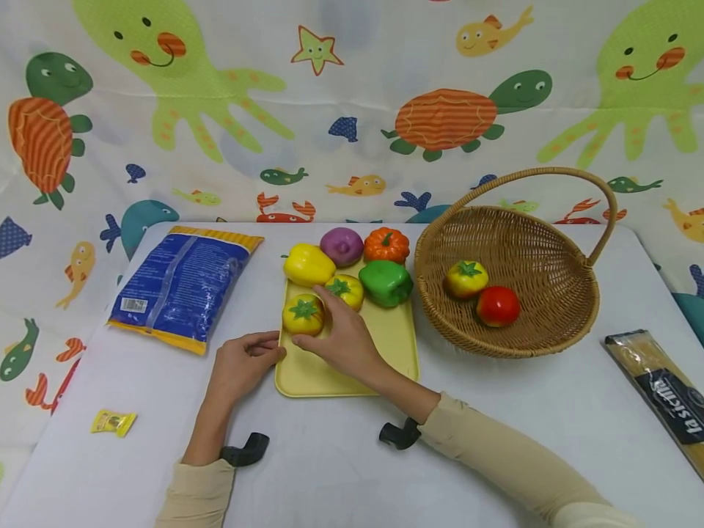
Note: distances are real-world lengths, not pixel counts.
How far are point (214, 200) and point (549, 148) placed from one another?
611mm

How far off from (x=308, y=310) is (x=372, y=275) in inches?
4.88

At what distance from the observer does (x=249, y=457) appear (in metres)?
0.449

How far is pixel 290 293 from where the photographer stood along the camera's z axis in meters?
0.619

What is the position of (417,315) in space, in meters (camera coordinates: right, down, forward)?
(0.112, 0.098, 0.581)

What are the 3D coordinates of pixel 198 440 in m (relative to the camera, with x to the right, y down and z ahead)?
(-0.187, 0.239, 0.427)

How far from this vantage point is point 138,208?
2.266ft

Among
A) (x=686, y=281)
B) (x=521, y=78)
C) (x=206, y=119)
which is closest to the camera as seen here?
(x=521, y=78)

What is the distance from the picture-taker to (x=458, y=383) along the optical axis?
1.678ft

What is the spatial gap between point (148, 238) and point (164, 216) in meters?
0.060

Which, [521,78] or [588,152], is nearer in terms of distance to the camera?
[521,78]

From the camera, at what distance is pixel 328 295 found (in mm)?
491

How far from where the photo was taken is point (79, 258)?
1.787 feet

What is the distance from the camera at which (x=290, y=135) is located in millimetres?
546

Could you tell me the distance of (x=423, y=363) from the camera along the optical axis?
0.535 meters

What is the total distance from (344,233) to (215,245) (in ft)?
0.763

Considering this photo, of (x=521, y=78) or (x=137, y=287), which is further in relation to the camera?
(x=137, y=287)

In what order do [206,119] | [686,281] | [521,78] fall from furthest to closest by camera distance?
1. [686,281]
2. [206,119]
3. [521,78]

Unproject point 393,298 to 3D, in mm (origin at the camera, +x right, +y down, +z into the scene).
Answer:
(70, 64, 571)

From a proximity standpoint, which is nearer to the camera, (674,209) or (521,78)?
(521,78)

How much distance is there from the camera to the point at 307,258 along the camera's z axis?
0.597 meters

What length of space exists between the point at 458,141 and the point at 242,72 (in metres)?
0.327

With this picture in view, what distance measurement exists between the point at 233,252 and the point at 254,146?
0.678 ft
